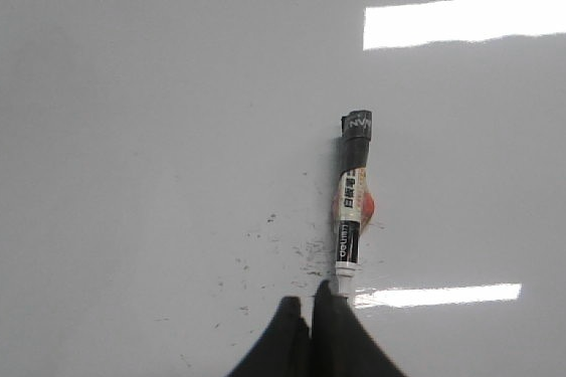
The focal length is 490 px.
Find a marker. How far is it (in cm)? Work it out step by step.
Location: (356, 125)
Endpoints: (338, 202), (363, 204)
Apparent span = √((363 − 338)² + (204 − 202)²) = 25 px
Real span ≈ 1.7 cm
Depth = focal length × real span ÷ apparent span = 490 × 1.7 ÷ 25 = 33.3 cm
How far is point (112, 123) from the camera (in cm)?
37.5
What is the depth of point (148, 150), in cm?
37.0
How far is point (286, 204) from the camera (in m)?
0.360
